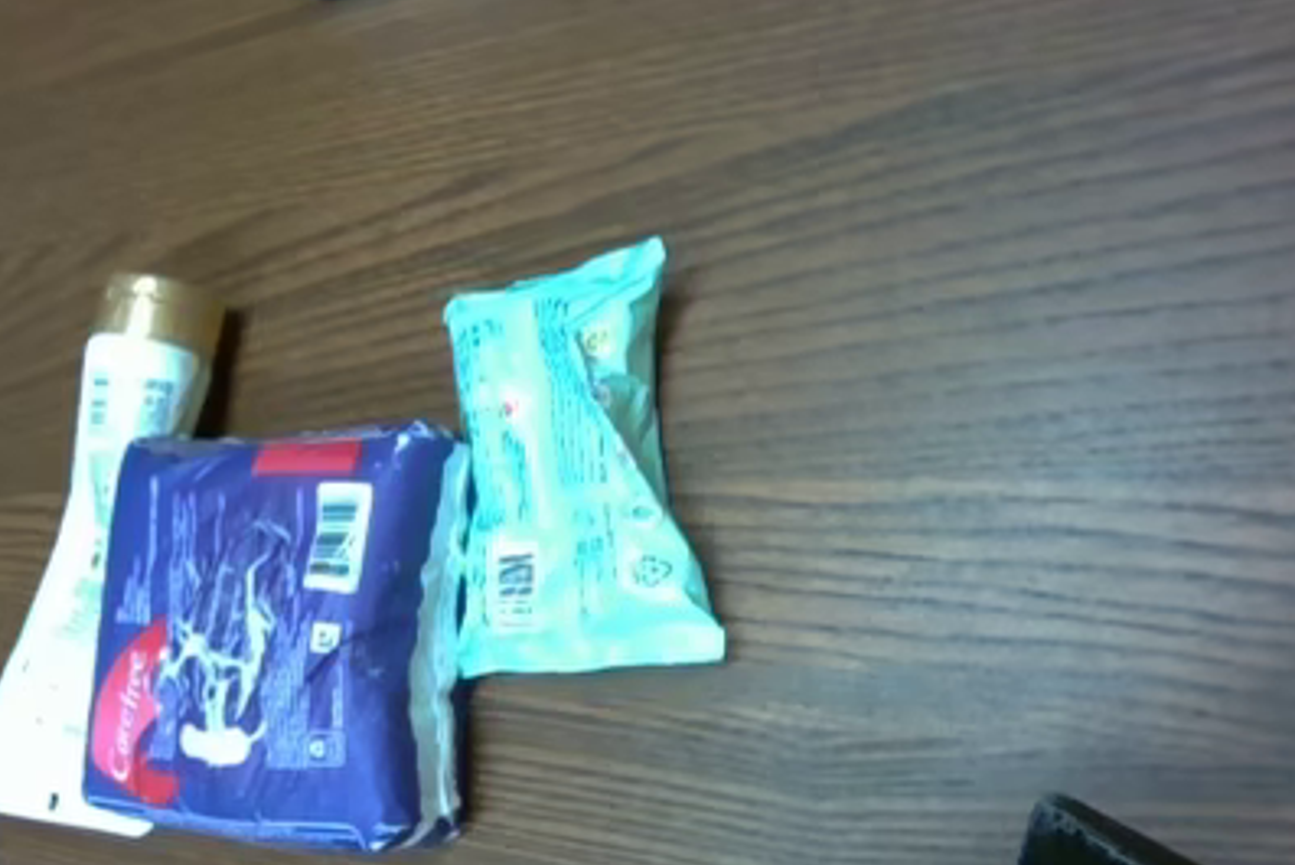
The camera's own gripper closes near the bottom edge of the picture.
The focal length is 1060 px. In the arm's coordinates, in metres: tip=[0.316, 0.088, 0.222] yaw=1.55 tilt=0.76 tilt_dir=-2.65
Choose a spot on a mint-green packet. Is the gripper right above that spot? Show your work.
Mint-green packet: pixel (588, 595)
Where the gripper would land: (843, 745)
Offset right in the picture ≈ -0.068 m
Offset up in the picture ≈ 0.044 m
Picture right, in the arm's axes = (cos(yaw), sin(yaw)) = (cos(1.55), sin(1.55)) = (0.021, 1.000)
Picture up, in the arm's axes = (-sin(yaw), cos(yaw)) = (-1.000, 0.021)
Move = offset right · picture right + offset up · picture up = -0.068 · (0.021, 1.000) + 0.044 · (-1.000, 0.021) = (-0.045, -0.067) m
New position = tip + move = (0.316, 0.088) + (-0.045, -0.067) = (0.271, 0.021) m
Distance to move = √((-0.045)² + (-0.067)²) = 0.081 m
Lined up (within 0.02 m)? 0.081 ≥ 0.02, so no
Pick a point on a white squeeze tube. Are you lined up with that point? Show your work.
White squeeze tube: pixel (161, 321)
Where the gripper would land: (843, 745)
Offset right in the picture ≈ -0.233 m
Offset up in the picture ≈ 0.151 m
Picture right, in the arm's axes = (cos(yaw), sin(yaw)) = (cos(1.55), sin(1.55)) = (0.021, 1.000)
Picture up, in the arm's axes = (-sin(yaw), cos(yaw)) = (-1.000, 0.021)
Move = offset right · picture right + offset up · picture up = -0.233 · (0.021, 1.000) + 0.151 · (-1.000, 0.021) = (-0.156, -0.230) m
New position = tip + move = (0.316, 0.088) + (-0.156, -0.230) = (0.160, -0.142) m
Distance to move = √((-0.156)² + (-0.230)²) = 0.278 m
Lined up (within 0.02 m)? 0.278 ≥ 0.02, so no
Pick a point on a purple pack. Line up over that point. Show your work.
Purple pack: pixel (269, 736)
Where the gripper would land: (843, 745)
Offset right in the picture ≈ -0.156 m
Offset up in the picture ≈ 0.002 m
Picture right, in the arm's axes = (cos(yaw), sin(yaw)) = (cos(1.55), sin(1.55)) = (0.021, 1.000)
Picture up, in the arm's axes = (-sin(yaw), cos(yaw)) = (-1.000, 0.021)
Move = offset right · picture right + offset up · picture up = -0.156 · (0.021, 1.000) + 0.002 · (-1.000, 0.021) = (-0.005, -0.156) m
New position = tip + move = (0.316, 0.088) + (-0.005, -0.156) = (0.311, -0.068) m
Distance to move = √((-0.005)² + (-0.156)²) = 0.156 m
Lined up to begin with (within 0.02 m)? 0.156 ≥ 0.02, so no
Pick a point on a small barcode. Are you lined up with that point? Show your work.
Small barcode: pixel (344, 497)
Where the gripper would land: (843, 745)
Offset right in the picture ≈ -0.134 m
Offset up in the picture ≈ 0.072 m
Picture right, in the arm's axes = (cos(yaw), sin(yaw)) = (cos(1.55), sin(1.55)) = (0.021, 1.000)
Picture up, in the arm's axes = (-sin(yaw), cos(yaw)) = (-1.000, 0.021)
Move = offset right · picture right + offset up · picture up = -0.134 · (0.021, 1.000) + 0.072 · (-1.000, 0.021) = (-0.075, -0.132) m
New position = tip + move = (0.316, 0.088) + (-0.075, -0.132) = (0.241, -0.044) m
Distance to move = √((-0.075)² + (-0.132)²) = 0.152 m
Lined up (within 0.02 m)? 0.152 ≥ 0.02, so no
